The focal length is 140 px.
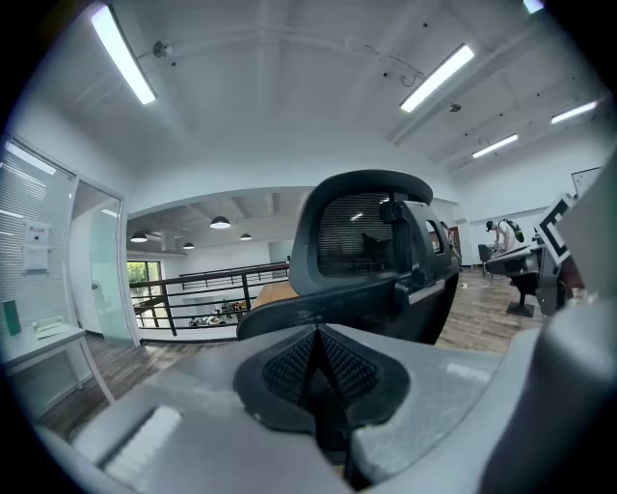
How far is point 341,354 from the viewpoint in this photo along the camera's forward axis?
3.01 inches

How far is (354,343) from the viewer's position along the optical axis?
73 mm

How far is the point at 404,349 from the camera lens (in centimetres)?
5.8
